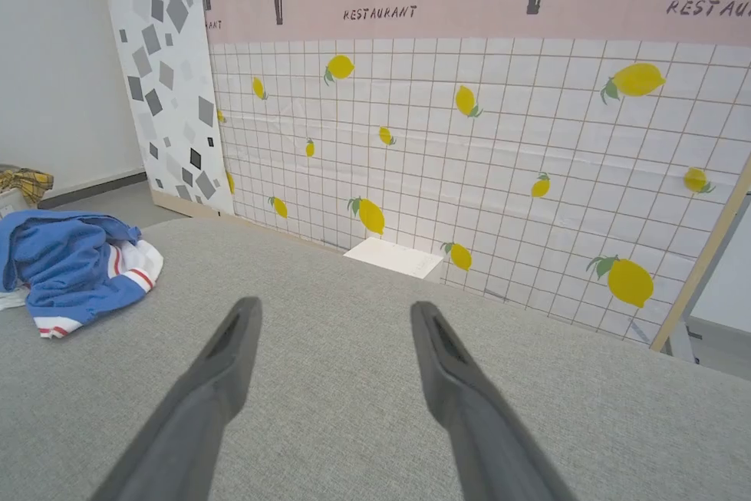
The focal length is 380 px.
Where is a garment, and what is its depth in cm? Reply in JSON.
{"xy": [62, 268], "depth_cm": 39.1}
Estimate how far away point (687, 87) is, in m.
0.570
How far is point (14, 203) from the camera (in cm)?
123.8
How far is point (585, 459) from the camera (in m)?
0.245
